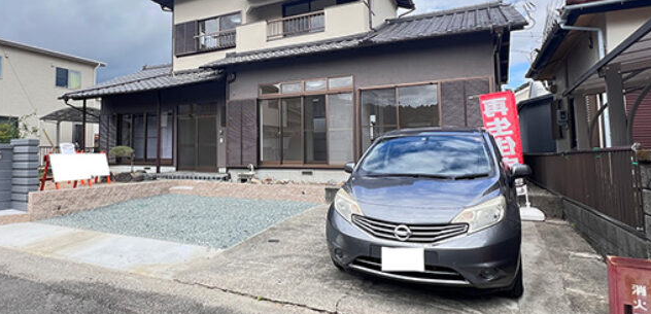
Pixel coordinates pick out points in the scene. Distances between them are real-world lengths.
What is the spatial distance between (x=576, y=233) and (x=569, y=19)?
3.58 metres

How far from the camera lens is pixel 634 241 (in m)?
3.34

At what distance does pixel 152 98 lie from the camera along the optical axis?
38.8 ft

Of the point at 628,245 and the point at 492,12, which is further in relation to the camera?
the point at 492,12

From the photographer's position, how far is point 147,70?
14535 millimetres

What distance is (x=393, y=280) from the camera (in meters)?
2.73

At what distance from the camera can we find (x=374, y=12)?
10422mm

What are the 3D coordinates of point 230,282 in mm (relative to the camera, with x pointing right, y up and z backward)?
(-920, -1189, -3169)

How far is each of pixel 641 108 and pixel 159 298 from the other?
8.00m

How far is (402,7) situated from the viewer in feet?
45.3

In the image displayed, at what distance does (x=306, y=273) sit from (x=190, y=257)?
1442mm

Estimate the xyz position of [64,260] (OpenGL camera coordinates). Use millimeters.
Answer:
(-3073, -1221, -3653)

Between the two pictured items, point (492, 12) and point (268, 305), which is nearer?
point (268, 305)

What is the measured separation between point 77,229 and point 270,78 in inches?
246

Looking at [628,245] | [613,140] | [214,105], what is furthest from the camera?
[214,105]

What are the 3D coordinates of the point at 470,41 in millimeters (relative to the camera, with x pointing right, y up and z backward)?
(3093, 2546, -8134)

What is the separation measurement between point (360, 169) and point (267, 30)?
8171 millimetres

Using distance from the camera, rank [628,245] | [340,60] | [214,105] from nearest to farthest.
[628,245], [340,60], [214,105]

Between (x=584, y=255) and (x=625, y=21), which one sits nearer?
(x=584, y=255)

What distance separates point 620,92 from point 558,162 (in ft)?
5.91

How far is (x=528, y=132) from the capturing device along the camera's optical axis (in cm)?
1264

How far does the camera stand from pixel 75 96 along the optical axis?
11.3m

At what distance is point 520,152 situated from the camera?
6805 millimetres
